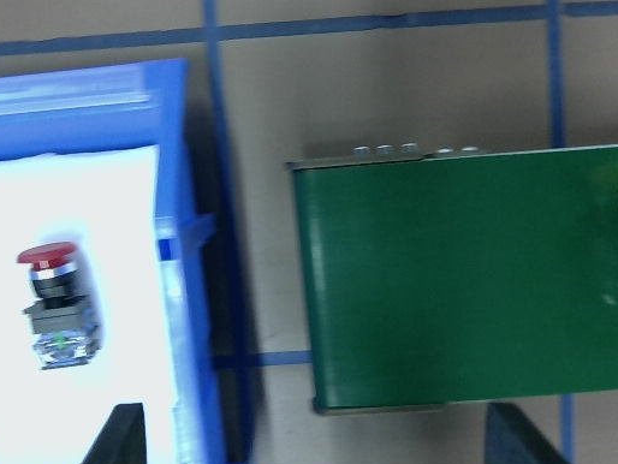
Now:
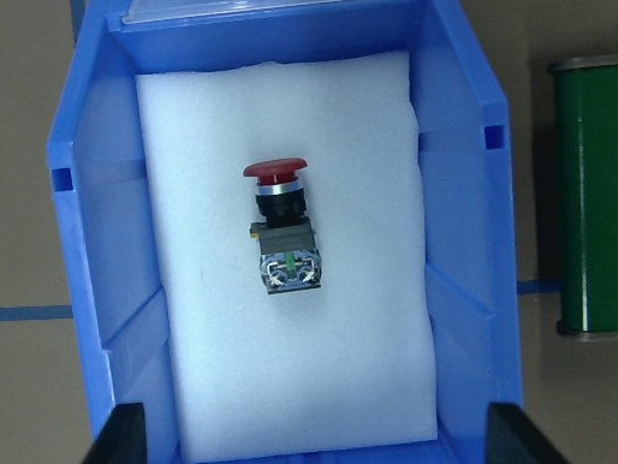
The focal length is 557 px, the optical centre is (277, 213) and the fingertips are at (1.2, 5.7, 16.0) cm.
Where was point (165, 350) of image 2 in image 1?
out of view
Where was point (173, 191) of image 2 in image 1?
out of view
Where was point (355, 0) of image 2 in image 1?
[102, 106]
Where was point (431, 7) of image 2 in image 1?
[162, 115]
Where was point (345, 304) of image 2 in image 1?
[115, 378]
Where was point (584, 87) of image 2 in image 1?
[317, 184]
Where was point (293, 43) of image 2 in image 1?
[64, 139]
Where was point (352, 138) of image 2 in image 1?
[123, 223]
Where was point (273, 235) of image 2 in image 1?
[44, 316]
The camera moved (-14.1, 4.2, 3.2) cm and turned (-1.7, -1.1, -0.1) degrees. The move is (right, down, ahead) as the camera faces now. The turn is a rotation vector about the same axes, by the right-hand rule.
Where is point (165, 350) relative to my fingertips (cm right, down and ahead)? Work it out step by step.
Match in image 1: out of view, so can't triangulate
Depth ≈ 35.5 cm
Right of the camera = (x − centre x) × depth / focal length = (165 − 277) × 35.5 / 557 = -7.1 cm
Down from the camera = (y − centre y) × depth / focal length = (350 − 213) × 35.5 / 557 = 8.7 cm
From the fingertips = (right, down, depth) − fingertips = (-7.1, 8.7, 35.5) − (1.2, 5.7, 16.0) = (-8.3, 3.0, 19.5) cm
Would the fingertips close on that exact spot? no
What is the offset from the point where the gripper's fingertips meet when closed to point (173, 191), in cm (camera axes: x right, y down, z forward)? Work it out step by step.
Match in image 1: out of view, so can't triangulate
Depth ≈ 35.3 cm
Right of the camera = (x − centre x) × depth / focal length = (173 − 277) × 35.3 / 557 = -6.6 cm
Down from the camera = (y − centre y) × depth / focal length = (191 − 213) × 35.3 / 557 = -1.4 cm
From the fingertips = (right, down, depth) − fingertips = (-6.6, -1.4, 35.3) − (1.2, 5.7, 16.0) = (-7.8, -7.1, 19.3) cm
Would the fingertips close on that exact spot? no
